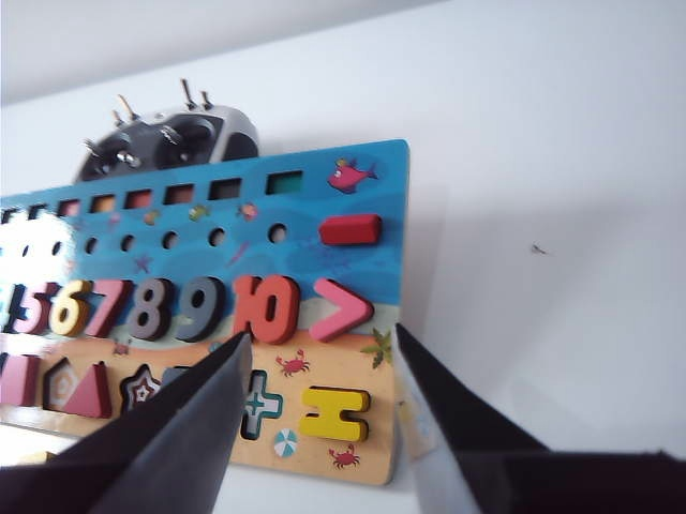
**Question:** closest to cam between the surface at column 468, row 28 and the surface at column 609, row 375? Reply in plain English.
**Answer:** Should be the surface at column 609, row 375.

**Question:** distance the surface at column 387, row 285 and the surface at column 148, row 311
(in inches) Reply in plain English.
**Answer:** That's roughly 6 in.

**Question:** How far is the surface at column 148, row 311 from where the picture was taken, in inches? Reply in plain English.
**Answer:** Roughly 12 in.

